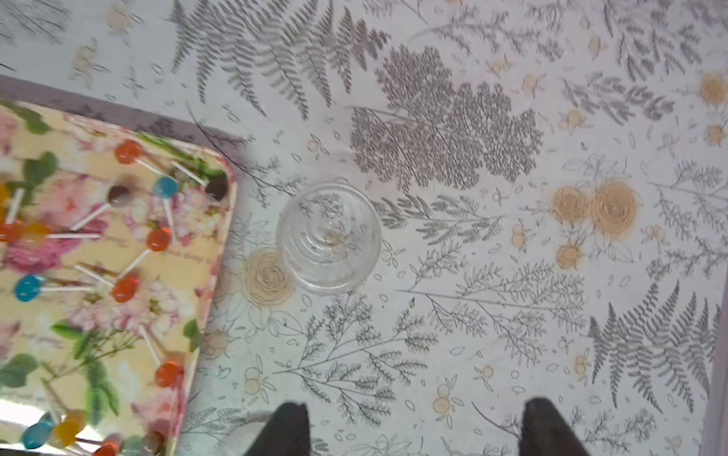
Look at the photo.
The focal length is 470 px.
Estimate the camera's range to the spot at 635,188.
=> 38.3 centimeters
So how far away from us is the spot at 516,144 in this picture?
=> 37.0 centimeters
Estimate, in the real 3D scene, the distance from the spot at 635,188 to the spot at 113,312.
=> 41.4 centimeters
